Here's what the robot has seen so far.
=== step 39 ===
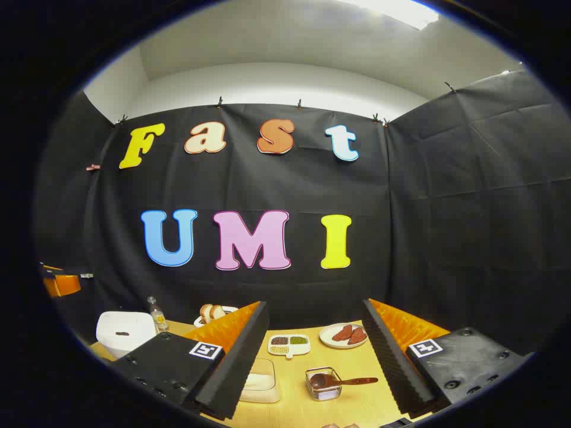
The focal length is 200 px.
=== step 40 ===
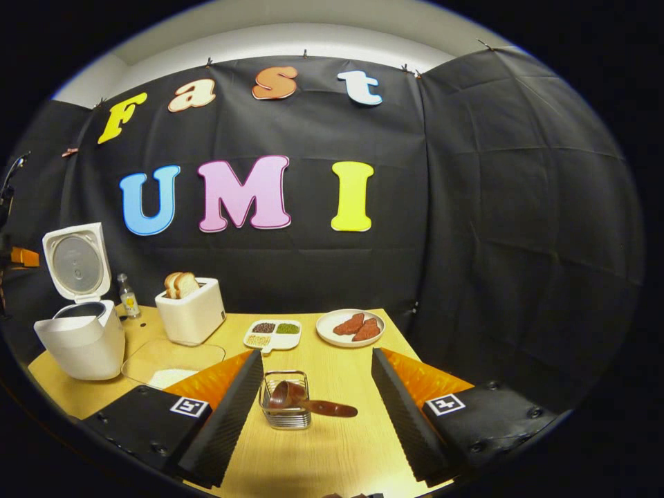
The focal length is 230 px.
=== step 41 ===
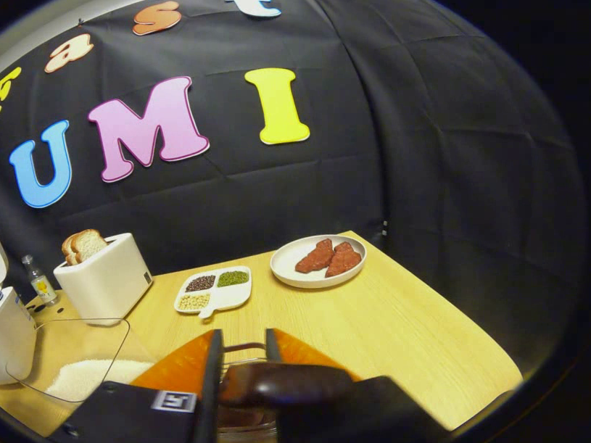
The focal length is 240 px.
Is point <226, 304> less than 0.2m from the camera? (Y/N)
N.

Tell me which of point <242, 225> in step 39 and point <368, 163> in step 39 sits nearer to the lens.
Point <242, 225> in step 39.

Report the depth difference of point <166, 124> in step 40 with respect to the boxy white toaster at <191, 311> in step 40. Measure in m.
The gap is 0.097m.

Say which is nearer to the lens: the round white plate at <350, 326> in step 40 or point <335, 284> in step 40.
The round white plate at <350, 326> in step 40 is in front.

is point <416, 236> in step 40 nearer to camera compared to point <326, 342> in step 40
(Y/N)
N.

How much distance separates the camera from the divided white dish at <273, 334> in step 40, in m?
Maybe 0.570m.

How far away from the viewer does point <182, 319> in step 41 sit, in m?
Depth: 0.351m.

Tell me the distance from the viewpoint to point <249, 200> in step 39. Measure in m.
The camera is 0.908m from point <249, 200> in step 39.

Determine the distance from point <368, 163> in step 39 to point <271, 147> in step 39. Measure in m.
Approximately 0.613m.

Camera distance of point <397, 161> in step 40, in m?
The camera is 0.854m from point <397, 161> in step 40.

